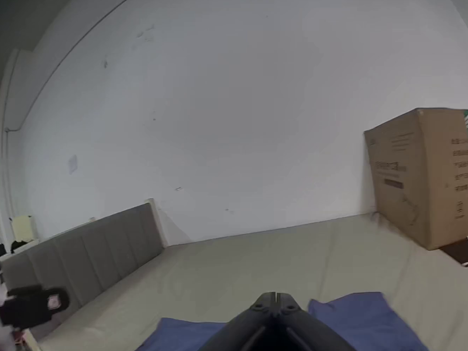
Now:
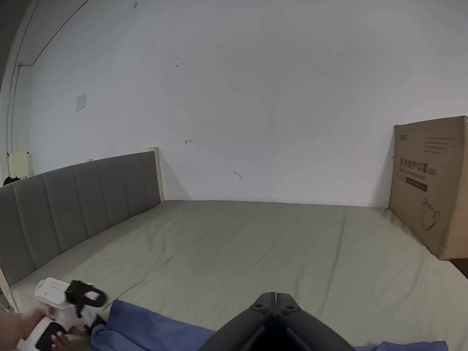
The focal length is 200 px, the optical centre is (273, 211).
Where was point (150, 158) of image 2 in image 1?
[147, 209]
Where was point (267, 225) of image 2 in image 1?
[262, 253]
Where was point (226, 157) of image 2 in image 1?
[215, 196]
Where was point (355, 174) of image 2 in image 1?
[337, 187]
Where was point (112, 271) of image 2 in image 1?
[129, 316]
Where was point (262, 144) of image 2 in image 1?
[245, 179]
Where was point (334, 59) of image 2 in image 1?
[294, 84]
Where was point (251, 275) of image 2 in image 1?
[249, 300]
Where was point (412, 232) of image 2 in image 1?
[400, 229]
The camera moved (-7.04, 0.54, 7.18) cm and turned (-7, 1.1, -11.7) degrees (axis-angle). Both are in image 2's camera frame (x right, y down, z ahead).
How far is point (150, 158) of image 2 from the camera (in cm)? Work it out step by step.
Same point in image 1: (147, 209)
Lens distortion: too large to triangulate
Depth by eye ≈ 114.2 cm
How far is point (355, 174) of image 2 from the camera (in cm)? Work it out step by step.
Same point in image 1: (337, 187)
Lens distortion: too large to triangulate
Depth by eye ≈ 108.5 cm
